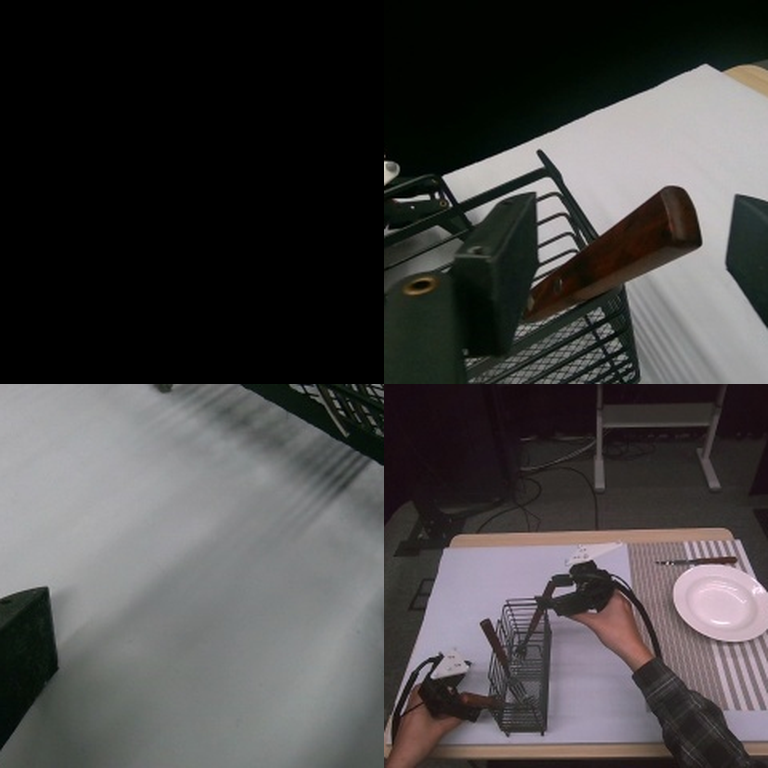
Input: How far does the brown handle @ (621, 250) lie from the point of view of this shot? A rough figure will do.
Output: 0.10 m
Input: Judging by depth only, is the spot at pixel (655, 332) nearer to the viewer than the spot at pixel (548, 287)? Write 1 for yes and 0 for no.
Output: 0
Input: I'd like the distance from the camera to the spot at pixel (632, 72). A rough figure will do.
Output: 1.01 m
